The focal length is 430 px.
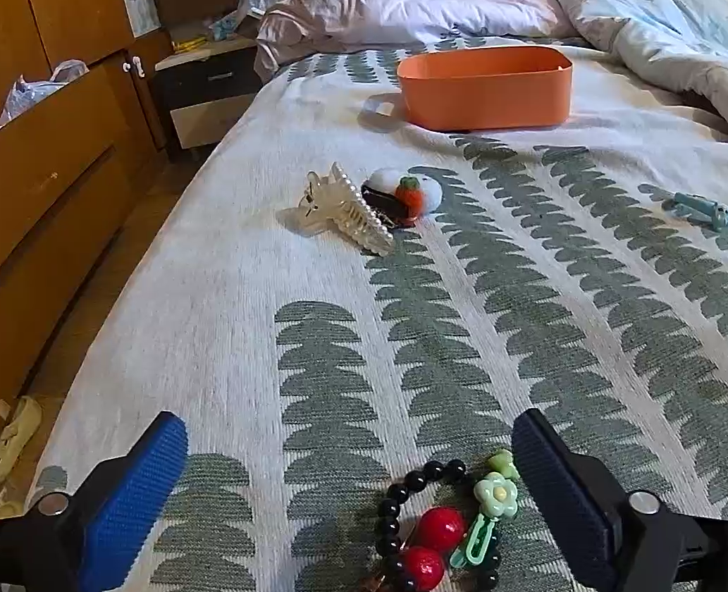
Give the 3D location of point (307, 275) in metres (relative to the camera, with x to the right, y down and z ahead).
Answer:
(-0.036, -0.013, 0.280)

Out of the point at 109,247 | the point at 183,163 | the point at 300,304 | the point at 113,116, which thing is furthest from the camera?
the point at 183,163

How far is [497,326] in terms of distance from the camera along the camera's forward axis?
9.44 inches

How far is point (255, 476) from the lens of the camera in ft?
0.585

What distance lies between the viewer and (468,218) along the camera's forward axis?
12.71 inches

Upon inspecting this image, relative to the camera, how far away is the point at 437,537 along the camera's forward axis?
143 mm

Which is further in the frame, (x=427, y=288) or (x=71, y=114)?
(x=71, y=114)

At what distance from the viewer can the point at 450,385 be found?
0.213 m

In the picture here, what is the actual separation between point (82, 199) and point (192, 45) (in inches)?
34.11

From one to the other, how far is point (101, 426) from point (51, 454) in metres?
0.052

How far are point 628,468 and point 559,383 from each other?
6.0cm

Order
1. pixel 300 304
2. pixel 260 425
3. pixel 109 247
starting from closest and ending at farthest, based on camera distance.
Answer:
pixel 260 425, pixel 300 304, pixel 109 247

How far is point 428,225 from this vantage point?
1.042 feet

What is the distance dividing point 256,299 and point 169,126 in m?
1.554

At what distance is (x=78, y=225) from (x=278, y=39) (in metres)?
0.648

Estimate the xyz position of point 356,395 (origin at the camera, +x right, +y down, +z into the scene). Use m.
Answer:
(-0.004, 0.049, 0.212)

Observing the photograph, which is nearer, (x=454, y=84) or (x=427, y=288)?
(x=427, y=288)

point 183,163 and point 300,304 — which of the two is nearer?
point 300,304

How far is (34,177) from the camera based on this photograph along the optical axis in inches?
26.53

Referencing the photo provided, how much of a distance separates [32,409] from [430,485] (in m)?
0.924

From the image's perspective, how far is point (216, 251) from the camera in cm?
31.6

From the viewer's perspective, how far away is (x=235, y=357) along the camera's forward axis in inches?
9.14

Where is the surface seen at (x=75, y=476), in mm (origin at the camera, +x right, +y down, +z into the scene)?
(-162, 103, 192)
